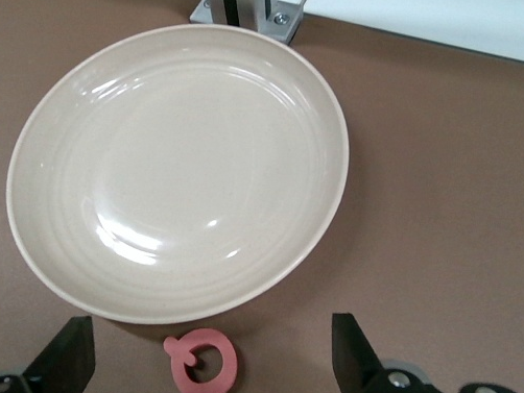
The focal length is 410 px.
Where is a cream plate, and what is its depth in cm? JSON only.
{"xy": [176, 172], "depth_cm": 25.2}
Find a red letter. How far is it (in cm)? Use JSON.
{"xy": [204, 365], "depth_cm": 20.0}
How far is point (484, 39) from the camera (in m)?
0.290
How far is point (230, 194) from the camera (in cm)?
24.0
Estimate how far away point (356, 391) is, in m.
0.115
